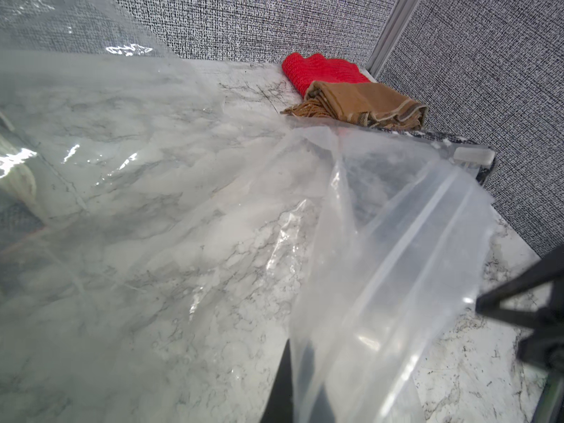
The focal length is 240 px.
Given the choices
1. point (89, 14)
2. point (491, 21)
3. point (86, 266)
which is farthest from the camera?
point (491, 21)

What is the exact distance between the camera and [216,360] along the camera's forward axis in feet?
0.697

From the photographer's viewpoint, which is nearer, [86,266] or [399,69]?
[86,266]

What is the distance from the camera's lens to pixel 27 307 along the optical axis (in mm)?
196

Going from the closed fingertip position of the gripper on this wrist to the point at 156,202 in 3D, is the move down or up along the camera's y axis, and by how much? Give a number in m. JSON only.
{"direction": "up", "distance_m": 0.061}

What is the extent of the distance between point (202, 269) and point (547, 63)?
27.75 inches

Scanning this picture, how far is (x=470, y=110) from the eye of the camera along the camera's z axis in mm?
555

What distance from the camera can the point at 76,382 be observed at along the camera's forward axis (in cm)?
18.0

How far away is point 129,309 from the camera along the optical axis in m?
0.213

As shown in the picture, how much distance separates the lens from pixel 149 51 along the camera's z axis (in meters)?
0.418

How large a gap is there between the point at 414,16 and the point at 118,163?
0.754 metres

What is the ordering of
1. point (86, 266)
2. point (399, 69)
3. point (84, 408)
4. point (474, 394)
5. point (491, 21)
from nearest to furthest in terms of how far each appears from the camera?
point (84, 408), point (86, 266), point (474, 394), point (491, 21), point (399, 69)

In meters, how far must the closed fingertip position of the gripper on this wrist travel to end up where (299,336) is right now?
0.164

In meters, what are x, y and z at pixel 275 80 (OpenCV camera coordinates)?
(-0.012, -0.257, 0.501)

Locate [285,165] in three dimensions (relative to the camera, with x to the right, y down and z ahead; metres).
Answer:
(0.007, -0.066, 0.364)

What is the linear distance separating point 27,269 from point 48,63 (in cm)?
28.8

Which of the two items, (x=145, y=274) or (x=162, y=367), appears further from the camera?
(x=145, y=274)

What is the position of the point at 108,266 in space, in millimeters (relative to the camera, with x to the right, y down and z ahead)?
(-161, 48, 226)

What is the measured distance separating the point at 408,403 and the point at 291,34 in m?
0.643

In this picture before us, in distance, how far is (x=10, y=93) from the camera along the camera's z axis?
30.0 centimetres

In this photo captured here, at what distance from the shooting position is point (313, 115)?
0.446 metres

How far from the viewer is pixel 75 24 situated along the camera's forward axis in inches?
14.26

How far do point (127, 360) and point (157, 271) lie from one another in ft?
0.230

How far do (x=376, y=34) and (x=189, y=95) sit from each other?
1.854 feet

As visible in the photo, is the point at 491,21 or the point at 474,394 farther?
the point at 491,21

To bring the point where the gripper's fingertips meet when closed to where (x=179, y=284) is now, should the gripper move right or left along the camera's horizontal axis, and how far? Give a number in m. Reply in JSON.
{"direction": "left", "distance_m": 0.105}

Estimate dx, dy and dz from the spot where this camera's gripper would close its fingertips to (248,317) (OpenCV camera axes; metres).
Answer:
(-0.037, 0.049, 0.144)
